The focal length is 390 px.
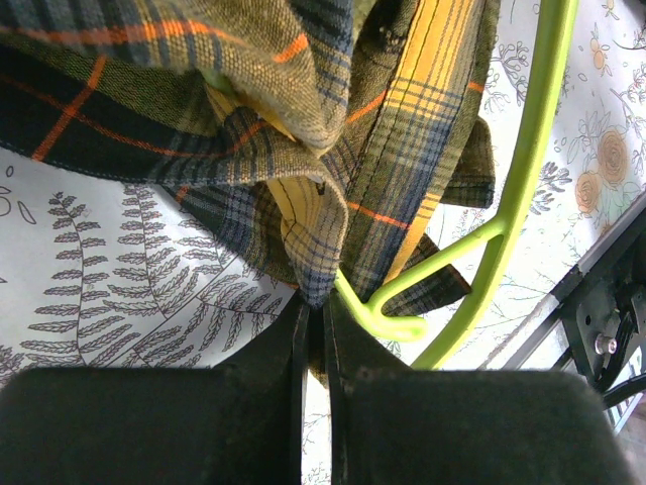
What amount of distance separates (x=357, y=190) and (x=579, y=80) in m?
0.206

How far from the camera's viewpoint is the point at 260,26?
0.076 metres

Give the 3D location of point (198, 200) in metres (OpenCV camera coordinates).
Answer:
(-0.041, -0.015, 0.125)

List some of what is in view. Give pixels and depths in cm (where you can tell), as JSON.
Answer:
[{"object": "shirt", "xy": [304, 132], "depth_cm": 9.3}, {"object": "pale green hanger", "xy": [525, 172]}]

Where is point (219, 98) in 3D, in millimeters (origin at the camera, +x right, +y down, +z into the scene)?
(-28, -39, 102)

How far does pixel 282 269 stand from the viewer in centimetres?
13.9

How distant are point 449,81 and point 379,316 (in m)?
0.082

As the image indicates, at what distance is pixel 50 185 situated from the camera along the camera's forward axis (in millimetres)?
110

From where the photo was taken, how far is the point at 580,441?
0.031 meters

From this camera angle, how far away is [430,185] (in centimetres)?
13.5

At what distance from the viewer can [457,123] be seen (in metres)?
0.130

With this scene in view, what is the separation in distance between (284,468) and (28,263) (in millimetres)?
93

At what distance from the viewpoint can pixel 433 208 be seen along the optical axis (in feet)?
0.457

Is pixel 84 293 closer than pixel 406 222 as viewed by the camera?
Yes

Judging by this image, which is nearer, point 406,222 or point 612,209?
point 406,222

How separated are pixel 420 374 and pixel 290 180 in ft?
0.274

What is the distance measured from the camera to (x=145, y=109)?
0.109 metres

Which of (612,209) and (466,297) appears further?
(612,209)
